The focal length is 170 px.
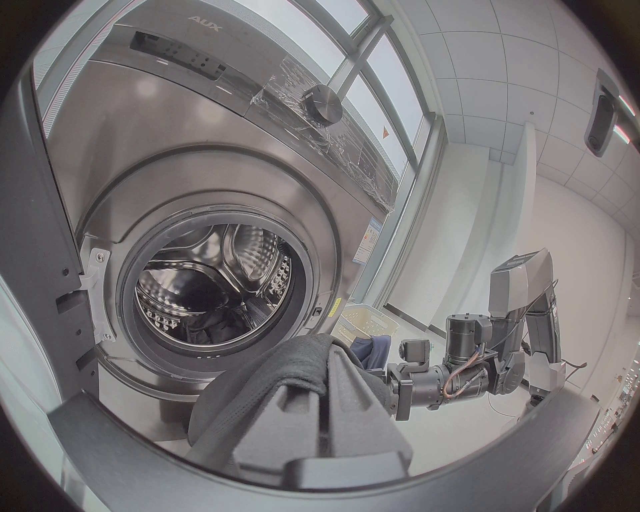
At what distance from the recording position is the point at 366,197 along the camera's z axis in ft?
1.081

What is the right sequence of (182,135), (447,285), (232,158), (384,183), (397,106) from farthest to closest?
(447,285)
(397,106)
(384,183)
(232,158)
(182,135)

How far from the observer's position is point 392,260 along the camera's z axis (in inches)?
80.21

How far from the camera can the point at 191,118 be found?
0.379 feet

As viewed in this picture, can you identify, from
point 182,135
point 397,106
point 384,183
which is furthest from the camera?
point 397,106

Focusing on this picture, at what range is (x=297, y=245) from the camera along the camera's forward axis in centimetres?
27.1

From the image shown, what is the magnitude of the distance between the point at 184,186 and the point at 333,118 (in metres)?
0.204

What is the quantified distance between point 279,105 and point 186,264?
45.1 centimetres

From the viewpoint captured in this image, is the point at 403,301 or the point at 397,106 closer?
the point at 397,106

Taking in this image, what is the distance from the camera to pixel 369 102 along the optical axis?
1.128m

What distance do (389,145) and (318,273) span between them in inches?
71.20

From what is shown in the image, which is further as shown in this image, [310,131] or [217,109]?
[310,131]

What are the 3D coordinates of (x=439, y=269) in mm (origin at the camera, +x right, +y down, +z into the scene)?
(1575, 186, 1987)

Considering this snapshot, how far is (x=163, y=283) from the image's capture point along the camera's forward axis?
1.287ft

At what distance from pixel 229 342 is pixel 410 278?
2365 millimetres

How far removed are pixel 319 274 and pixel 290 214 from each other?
142mm

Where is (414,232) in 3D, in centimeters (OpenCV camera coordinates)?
(124.4, -30.4, 208.2)

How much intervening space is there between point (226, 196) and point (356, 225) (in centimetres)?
24.5

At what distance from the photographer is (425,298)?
2049 mm

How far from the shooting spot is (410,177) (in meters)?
1.892

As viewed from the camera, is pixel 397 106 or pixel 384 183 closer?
pixel 384 183

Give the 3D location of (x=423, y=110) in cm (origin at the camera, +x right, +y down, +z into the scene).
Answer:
(141.4, -198.2, 167.9)

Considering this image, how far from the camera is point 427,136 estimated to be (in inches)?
69.37
